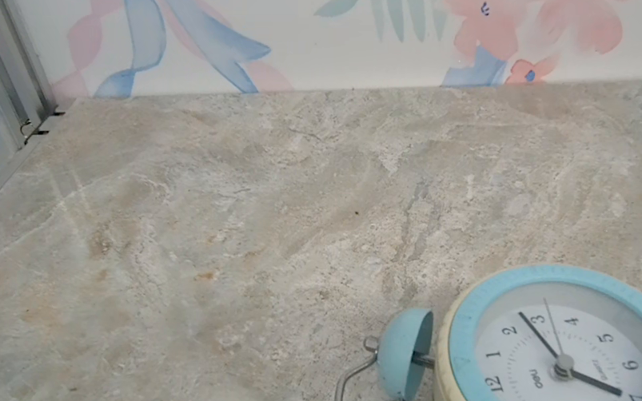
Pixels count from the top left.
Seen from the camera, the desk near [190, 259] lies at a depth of 29 centimeters.
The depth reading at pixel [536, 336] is 17 centimeters.
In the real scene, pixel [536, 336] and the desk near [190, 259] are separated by 19 centimeters, point to point.
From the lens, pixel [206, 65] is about 47 centimeters away.
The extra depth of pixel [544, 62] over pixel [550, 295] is 26 centimeters.
